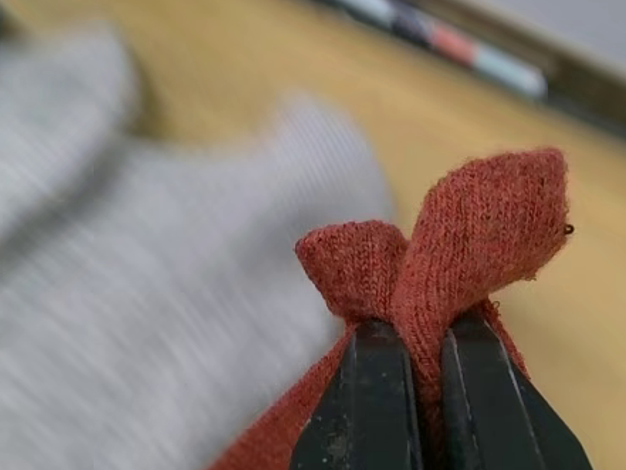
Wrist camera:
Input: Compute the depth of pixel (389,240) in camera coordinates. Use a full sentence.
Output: Seen from the camera, pixel (389,240) lies at a depth of 9.5 centimetres.
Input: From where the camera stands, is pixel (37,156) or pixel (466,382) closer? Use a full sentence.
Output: Between pixel (466,382) and pixel (37,156), the nearer to the camera turns out to be pixel (466,382).
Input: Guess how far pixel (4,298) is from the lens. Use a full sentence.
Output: Seen from the camera, pixel (4,298) lies at a depth of 16.0 centimetres.
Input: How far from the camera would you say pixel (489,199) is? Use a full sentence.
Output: Along the camera's viewing axis, pixel (489,199) is 9.0 centimetres out.
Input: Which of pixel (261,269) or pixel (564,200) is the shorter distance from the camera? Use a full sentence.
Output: Between pixel (261,269) and pixel (564,200), the one that comes first in depth is pixel (564,200).
